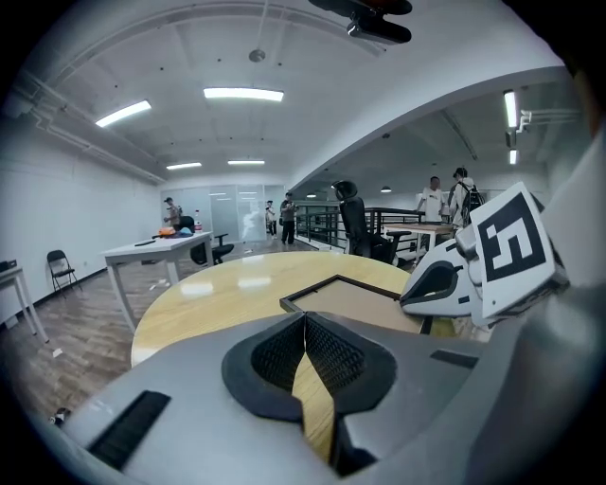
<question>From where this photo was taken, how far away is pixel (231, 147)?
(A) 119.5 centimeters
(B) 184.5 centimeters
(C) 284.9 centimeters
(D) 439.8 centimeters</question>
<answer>(D) 439.8 centimeters</answer>
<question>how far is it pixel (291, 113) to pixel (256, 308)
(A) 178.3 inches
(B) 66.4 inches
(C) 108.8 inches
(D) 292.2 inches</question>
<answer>(A) 178.3 inches</answer>
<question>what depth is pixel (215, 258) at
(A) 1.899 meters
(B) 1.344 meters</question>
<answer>(A) 1.899 meters</answer>
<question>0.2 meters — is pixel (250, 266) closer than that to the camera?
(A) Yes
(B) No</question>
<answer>(B) No</answer>
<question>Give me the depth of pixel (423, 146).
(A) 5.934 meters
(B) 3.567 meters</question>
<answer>(B) 3.567 meters</answer>
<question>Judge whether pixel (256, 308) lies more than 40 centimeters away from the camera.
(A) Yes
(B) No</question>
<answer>(B) No</answer>
